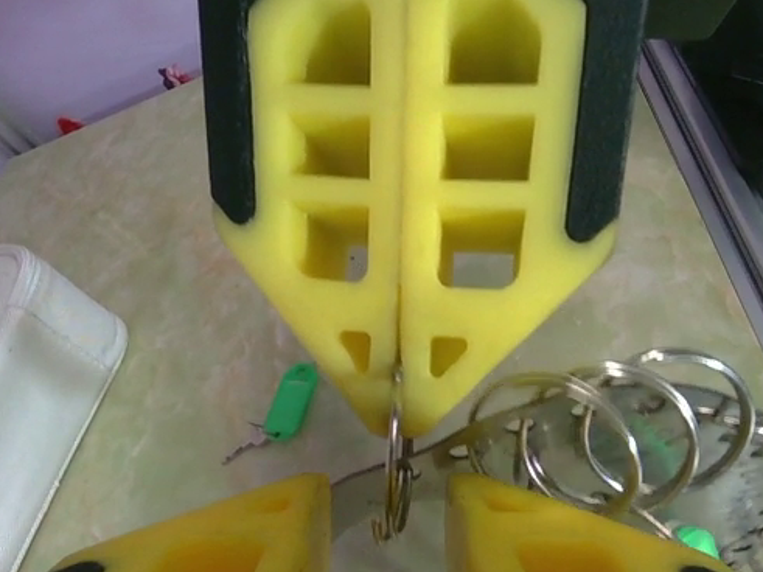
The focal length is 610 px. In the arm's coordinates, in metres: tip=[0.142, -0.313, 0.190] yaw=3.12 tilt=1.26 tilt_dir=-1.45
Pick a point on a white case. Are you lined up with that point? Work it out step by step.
White case: pixel (0, 358)
Where the gripper would land if lowered straight down: (386, 464)
Gap right in the picture ≈ -0.286 m
Gap up in the picture ≈ 0.149 m
Picture right, in the arm's axes = (cos(yaw), sin(yaw)) = (cos(3.12), sin(3.12)) = (-1.000, 0.022)
Picture up, in the arm's axes = (-sin(yaw), cos(yaw)) = (-0.022, -1.000)
Move = gap right * picture right + gap up * picture up = -0.286 * (-1.000, 0.022) + 0.149 * (-0.022, -1.000) = (0.283, -0.155) m
Goal = tip + move = (0.142, -0.313) + (0.283, -0.155) = (0.425, -0.468) m
Distance to move = sqrt(0.283^2 + (-0.155)^2) = 0.323 m
Lined up (within 0.02 m)? 0.323 >= 0.02, so no
